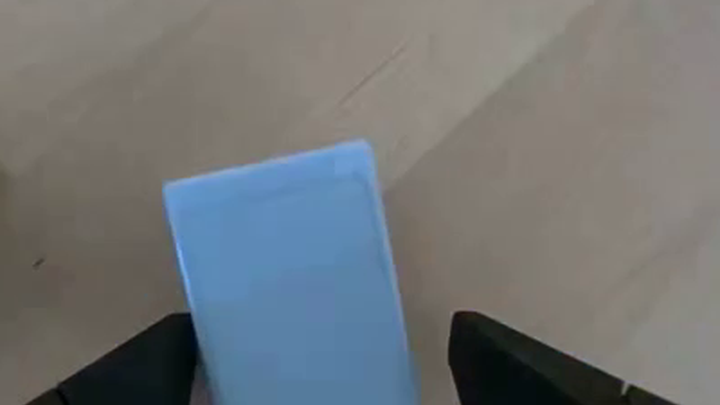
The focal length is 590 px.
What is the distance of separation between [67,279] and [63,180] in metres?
0.018

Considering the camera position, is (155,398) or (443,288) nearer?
(155,398)

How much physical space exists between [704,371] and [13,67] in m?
0.146

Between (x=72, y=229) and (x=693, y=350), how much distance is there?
12.5cm

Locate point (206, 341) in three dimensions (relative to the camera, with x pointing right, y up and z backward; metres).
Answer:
(-0.026, -0.023, -0.094)

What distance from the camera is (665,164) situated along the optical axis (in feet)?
0.408

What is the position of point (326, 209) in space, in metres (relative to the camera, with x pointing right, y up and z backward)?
(-0.006, -0.001, -0.097)

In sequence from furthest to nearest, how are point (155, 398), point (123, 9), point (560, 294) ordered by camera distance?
point (560, 294)
point (123, 9)
point (155, 398)

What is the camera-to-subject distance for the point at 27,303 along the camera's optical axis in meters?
0.096

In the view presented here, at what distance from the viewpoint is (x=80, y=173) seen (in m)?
0.097

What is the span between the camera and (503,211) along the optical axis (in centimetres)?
11.7

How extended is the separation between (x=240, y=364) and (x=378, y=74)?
2.26 inches

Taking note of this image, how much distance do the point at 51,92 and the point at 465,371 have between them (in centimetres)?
8.6

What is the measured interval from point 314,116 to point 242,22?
2.1cm

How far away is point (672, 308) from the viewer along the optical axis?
0.126 m

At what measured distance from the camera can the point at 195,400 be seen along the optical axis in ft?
0.340

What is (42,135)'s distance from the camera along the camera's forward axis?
9.6cm

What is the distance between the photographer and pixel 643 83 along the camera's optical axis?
0.123 meters

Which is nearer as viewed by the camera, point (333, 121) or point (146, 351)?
point (146, 351)

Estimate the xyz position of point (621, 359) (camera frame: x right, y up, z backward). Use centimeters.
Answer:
(5.2, -3.2, -12.4)

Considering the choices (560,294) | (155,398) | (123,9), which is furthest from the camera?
(560,294)

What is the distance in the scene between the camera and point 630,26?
0.398ft

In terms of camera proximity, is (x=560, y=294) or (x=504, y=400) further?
(x=560, y=294)
